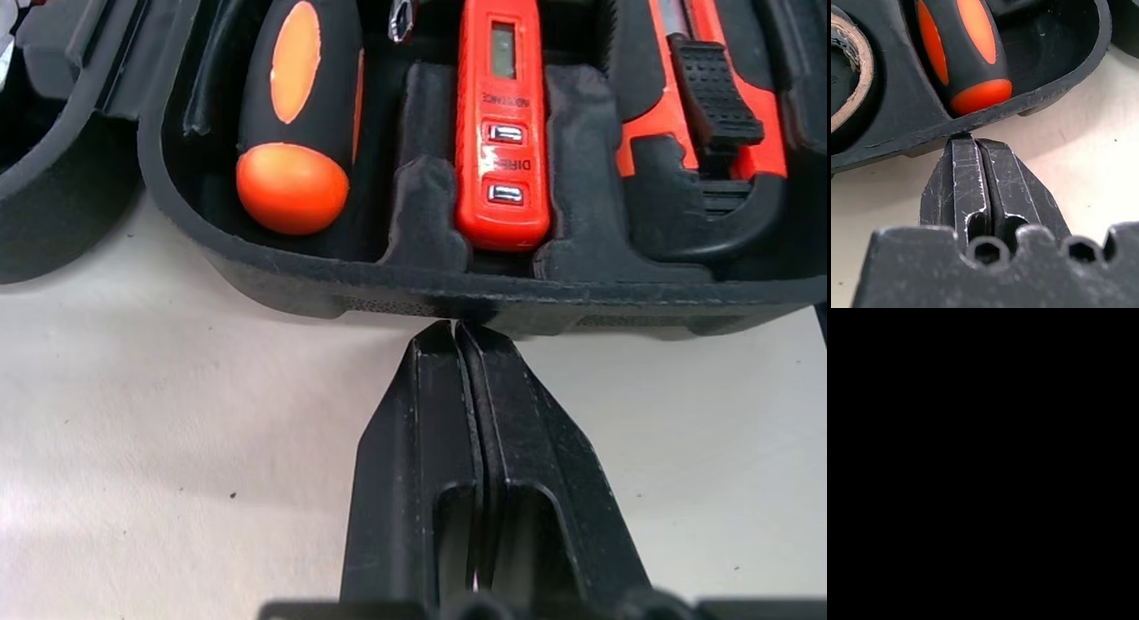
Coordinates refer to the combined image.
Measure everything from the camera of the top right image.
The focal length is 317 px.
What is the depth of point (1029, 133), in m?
0.13
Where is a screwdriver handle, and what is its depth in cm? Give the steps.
Position in the image: (960, 39)
Endpoints: (920, 36), (991, 14)
Apparent span = sqrt((991 - 920)^2 + (36 - 14)^2) = 74 px
Physical span ≈ 2.6 cm
Depth = focal length * physical span / apparent span = 317 * 2.6 / 74 = 11.1 cm
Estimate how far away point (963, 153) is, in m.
0.09
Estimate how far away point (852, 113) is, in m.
0.10
